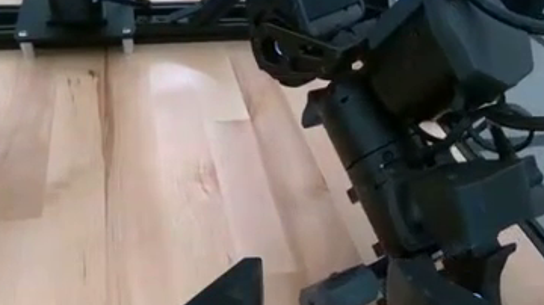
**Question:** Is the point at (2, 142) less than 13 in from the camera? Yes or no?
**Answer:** No

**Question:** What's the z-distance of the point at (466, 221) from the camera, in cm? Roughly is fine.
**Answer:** 25

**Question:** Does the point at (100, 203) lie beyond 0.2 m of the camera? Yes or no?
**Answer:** Yes

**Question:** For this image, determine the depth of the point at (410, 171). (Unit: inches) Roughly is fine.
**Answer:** 11

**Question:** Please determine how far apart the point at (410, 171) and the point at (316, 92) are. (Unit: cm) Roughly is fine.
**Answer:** 9

